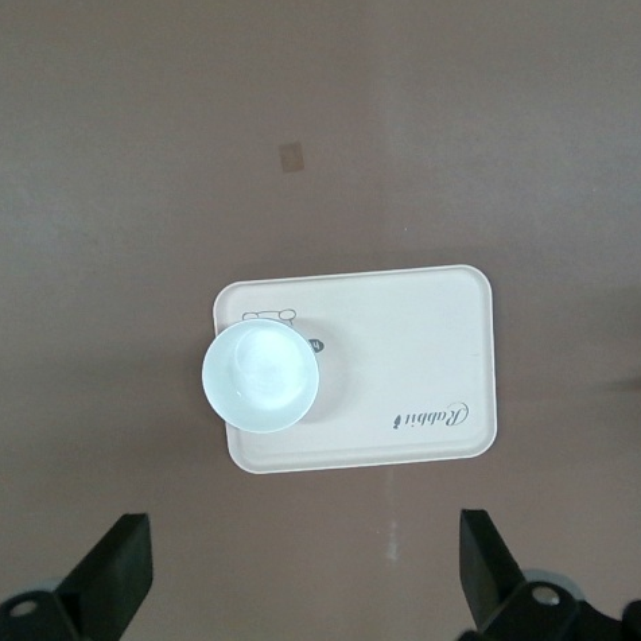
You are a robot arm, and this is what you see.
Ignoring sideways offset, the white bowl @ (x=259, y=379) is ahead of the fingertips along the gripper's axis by 16.1 inches.
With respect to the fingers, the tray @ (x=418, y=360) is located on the right.
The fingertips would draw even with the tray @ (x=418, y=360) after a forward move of 16.6 inches.
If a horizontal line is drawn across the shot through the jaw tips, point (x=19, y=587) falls below it.
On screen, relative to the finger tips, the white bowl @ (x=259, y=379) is higher.
